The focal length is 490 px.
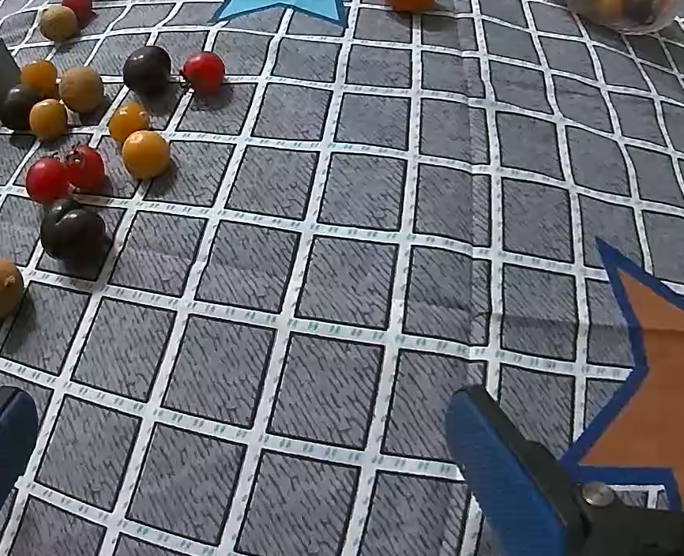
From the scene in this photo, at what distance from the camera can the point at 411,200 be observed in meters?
0.200

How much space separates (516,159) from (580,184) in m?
0.035

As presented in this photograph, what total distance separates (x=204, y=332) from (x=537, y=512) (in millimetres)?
133

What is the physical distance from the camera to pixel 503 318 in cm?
17.8

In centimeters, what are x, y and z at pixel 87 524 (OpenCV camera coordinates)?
(-8.4, 8.9, 13.7)

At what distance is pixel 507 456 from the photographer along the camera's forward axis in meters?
0.088

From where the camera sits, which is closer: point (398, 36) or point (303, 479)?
point (303, 479)

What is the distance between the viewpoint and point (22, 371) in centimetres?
16.1

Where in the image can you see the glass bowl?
(647,17)

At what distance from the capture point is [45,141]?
21.6 centimetres

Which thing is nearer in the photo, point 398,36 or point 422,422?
point 422,422

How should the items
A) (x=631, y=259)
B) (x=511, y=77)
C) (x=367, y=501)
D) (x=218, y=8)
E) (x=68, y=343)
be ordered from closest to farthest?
(x=367, y=501) < (x=68, y=343) < (x=631, y=259) < (x=511, y=77) < (x=218, y=8)

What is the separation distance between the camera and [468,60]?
245 mm

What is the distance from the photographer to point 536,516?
0.075 m

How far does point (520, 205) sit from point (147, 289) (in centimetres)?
16.0

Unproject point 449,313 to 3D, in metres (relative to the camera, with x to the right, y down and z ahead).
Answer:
(0.040, 0.013, 0.179)

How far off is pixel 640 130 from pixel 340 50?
178 millimetres

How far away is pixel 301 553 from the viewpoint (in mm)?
139
